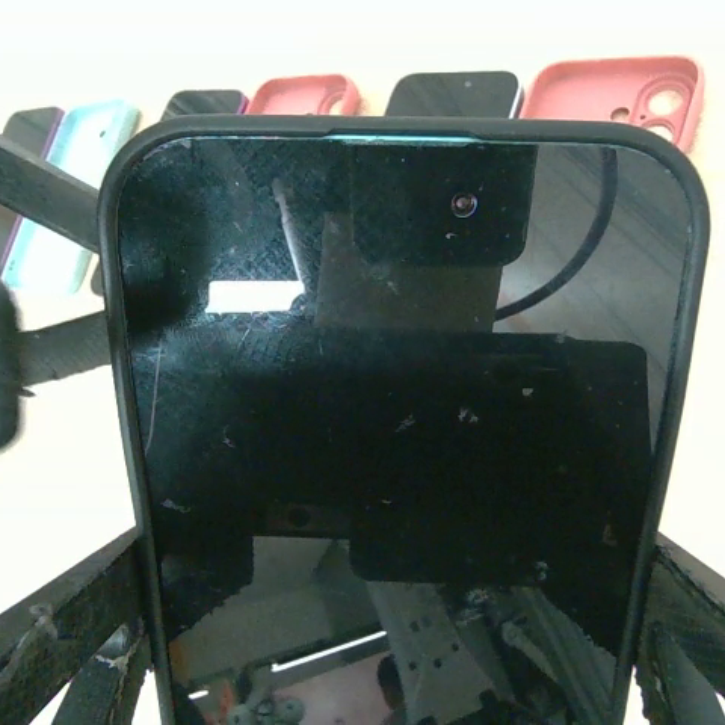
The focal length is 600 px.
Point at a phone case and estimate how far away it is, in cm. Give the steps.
Position in the image: (653, 94)
Edge pixels: (540, 74), (700, 107)
Span in the image = sqrt((700 - 540)^2 + (107 - 74)^2) = 163 px
Physical span ≈ 7.3 cm
Distance = focal length * physical span / span in the image = 600 * 7.3 / 163 = 26.9 cm
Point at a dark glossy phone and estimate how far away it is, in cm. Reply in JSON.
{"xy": [488, 94], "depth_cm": 28.6}
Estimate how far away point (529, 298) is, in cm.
7.6
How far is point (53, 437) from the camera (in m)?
0.356
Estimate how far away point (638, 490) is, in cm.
8.2
